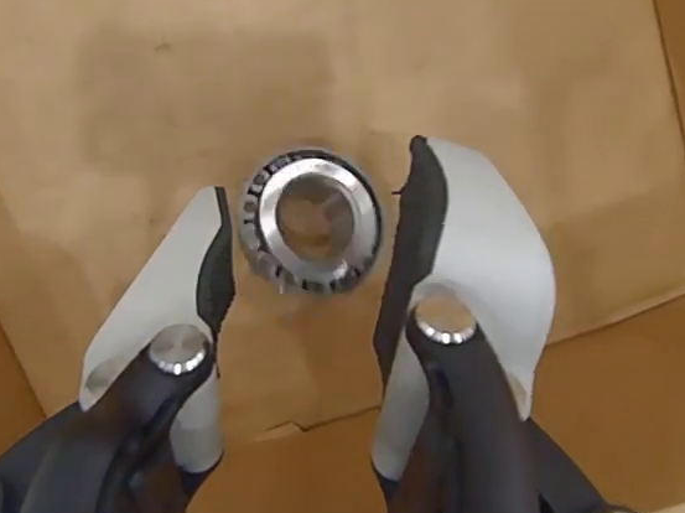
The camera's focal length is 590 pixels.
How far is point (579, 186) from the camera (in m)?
0.156
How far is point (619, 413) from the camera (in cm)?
13.8
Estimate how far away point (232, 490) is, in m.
0.160
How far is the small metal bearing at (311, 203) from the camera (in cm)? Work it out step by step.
Physical size ~ 3.7 cm
Edge pixels: (311, 149), (311, 294)
Size in the image = 294 - 149 = 145 px
Distance = focal length * physical size / size in the image = 590 * 3.7 / 145 = 15.1 cm
